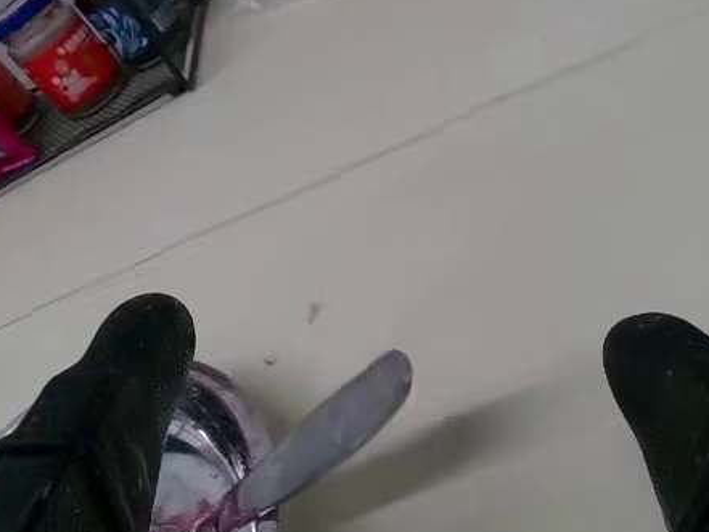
Tell me the distance from the viewpoint to the point at [221, 220]. Give it in cm. 28.7 centimetres
How much deeper does the point at [163, 12] sit in the image than the point at [611, 82] (cm)? 24.4 centimetres
Looking at this photo, what's the depth of the point at [650, 462] (cm)? 9.1 centimetres
Compare the depth of the point at [77, 319] and the point at [135, 473]; which is closer to the camera? the point at [135, 473]
Depth of the point at [258, 246] from the viewer (cm)? 25.9 centimetres
Kindly provide the distance between the point at [650, 462] and the point at [611, 82]. Give it in cm. 17.5 centimetres
Now find how far the point at [163, 12] is from the point at [221, 220]. Give it in cm. 26.7 centimetres
Distance, the point at [135, 473] to the point at [77, 319] (cm)? 23.4 centimetres
